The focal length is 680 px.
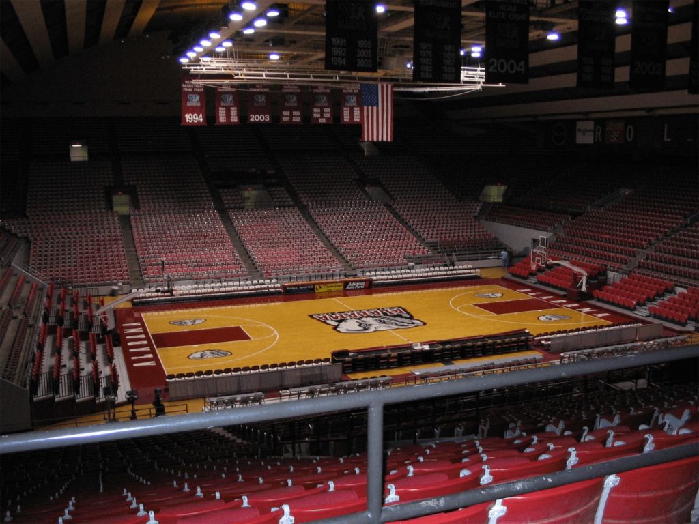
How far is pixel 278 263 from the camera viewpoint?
111 feet

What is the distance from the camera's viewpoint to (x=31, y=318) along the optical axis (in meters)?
23.1

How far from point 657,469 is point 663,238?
104ft

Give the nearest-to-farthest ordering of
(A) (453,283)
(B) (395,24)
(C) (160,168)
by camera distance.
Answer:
(B) (395,24), (A) (453,283), (C) (160,168)

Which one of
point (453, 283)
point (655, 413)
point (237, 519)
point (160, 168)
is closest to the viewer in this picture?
point (237, 519)

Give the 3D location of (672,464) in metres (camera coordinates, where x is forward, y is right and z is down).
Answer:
(3.12, 1.48, 0.93)

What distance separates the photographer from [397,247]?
121ft

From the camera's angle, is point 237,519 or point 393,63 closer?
point 237,519

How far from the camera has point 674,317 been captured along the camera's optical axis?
998 inches

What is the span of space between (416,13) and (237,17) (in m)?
6.45

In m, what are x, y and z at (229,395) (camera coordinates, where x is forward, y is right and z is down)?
(18.17, -3.19, 3.56)

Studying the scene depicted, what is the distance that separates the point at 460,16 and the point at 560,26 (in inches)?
306

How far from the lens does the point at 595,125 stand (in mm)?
39781

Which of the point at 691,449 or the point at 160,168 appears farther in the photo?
the point at 160,168

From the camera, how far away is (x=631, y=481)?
307 centimetres

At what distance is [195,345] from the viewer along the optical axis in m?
23.1

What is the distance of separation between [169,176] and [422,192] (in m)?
15.6

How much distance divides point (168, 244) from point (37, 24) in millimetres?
12857

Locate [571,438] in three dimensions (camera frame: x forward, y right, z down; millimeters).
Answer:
(5156, 1676, 1335)

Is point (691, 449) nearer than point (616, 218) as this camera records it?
Yes

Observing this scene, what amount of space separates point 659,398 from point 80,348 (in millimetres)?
17228

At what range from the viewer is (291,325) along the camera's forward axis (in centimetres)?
2572

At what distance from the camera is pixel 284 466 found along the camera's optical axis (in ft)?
28.3
